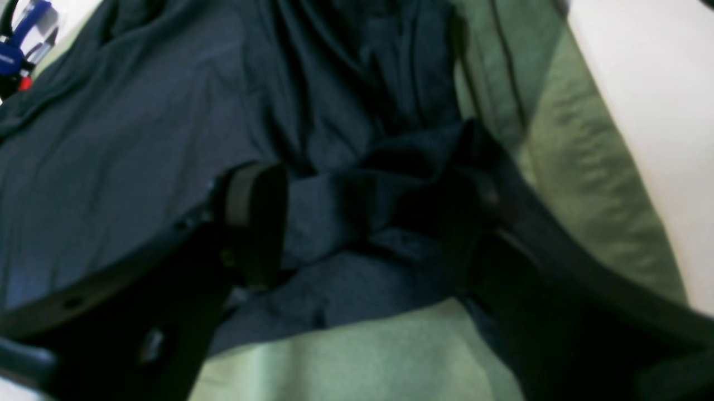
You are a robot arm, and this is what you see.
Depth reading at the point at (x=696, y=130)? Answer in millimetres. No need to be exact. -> 112 millimetres, roughly.
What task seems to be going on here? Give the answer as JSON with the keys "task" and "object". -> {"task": "handling or gripping fabric", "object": "dark cloth"}
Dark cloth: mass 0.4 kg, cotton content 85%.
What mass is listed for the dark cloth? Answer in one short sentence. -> The dark cloth's listed mass is 0.4 kg.
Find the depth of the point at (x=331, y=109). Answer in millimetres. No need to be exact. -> The camera is 172 millimetres from the point at (x=331, y=109).
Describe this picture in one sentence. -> A close-up from a gripper-mounted camera shows dark, blurry gripper fingers over a crumpled dark navy cloth, with green fabric beneath it and white surfaces at the edges.
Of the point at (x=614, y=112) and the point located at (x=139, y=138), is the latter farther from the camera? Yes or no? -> Yes
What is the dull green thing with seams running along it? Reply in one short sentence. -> It is a piece of green fabric, possibly a garment.
